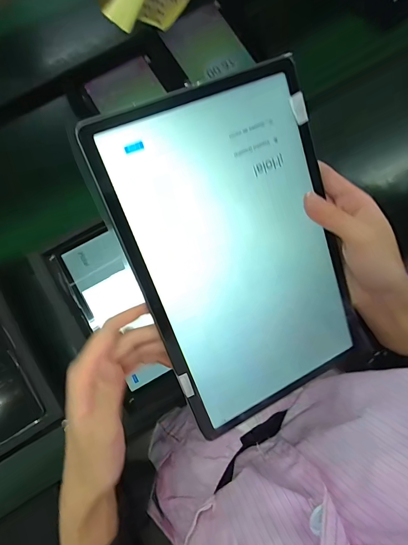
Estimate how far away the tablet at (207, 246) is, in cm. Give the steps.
Opposite edges: (180, 89), (283, 398)
Physical size: about 25.4 cm
Apparent size = sqrt((283 - 180)^2 + (398 - 89)^2) = 326 px
Focal length: about 330 px
Distance = focal length * physical size / apparent size = 330 * 25.4 / 326 = 25.7 cm
